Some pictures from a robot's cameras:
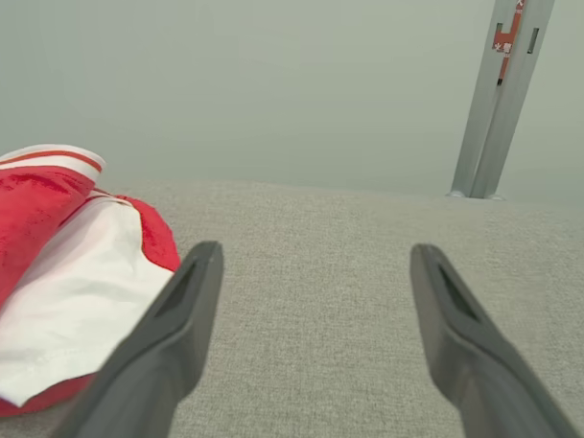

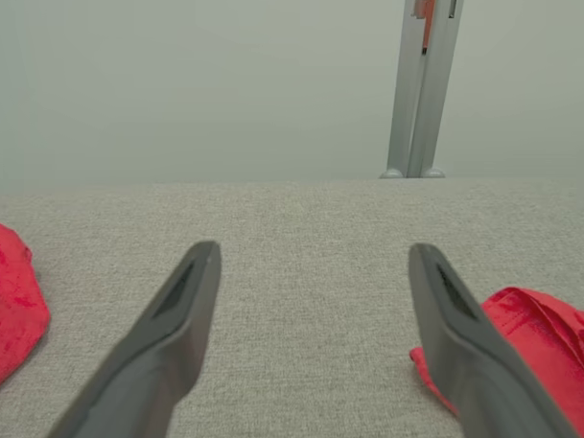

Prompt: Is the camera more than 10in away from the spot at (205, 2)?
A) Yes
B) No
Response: A) Yes

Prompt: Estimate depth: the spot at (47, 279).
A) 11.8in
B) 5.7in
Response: A) 11.8in

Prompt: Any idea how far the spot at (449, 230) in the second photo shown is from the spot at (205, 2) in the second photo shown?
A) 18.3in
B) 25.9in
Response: A) 18.3in

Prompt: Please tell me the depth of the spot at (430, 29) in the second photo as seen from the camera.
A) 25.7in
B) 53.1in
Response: A) 25.7in

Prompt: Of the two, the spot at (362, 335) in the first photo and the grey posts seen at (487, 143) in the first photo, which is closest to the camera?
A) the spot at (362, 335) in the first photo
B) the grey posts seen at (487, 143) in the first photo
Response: A) the spot at (362, 335) in the first photo

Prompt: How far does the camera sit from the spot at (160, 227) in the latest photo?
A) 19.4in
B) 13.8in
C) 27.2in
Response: B) 13.8in

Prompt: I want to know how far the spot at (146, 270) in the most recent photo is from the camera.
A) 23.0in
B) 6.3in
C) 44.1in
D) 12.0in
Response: D) 12.0in

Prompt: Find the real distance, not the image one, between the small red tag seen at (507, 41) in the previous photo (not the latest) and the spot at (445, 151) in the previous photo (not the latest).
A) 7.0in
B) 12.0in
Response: A) 7.0in

